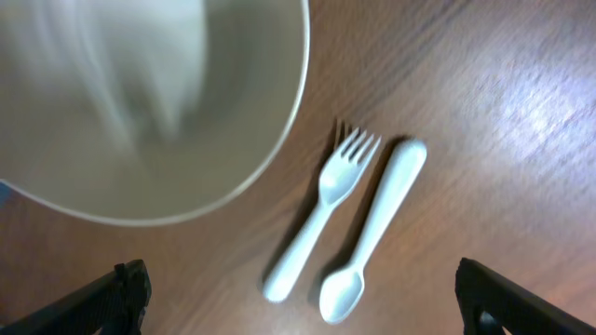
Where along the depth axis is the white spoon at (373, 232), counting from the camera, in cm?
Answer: About 21.4 centimetres.
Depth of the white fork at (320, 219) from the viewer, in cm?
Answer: About 21.0 centimetres.
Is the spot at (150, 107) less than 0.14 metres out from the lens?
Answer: No.
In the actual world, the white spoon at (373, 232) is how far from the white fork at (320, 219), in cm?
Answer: About 4.0 centimetres.
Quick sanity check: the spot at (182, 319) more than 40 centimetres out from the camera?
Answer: No.
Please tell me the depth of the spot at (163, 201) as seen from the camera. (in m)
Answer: About 0.153 metres.
